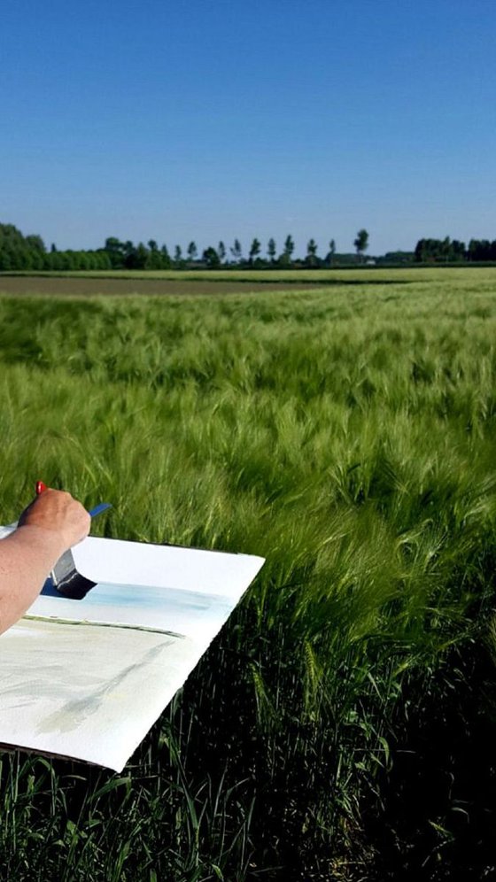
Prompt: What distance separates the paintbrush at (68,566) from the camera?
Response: From the look of it, the paintbrush at (68,566) is 1.7 m from the camera.

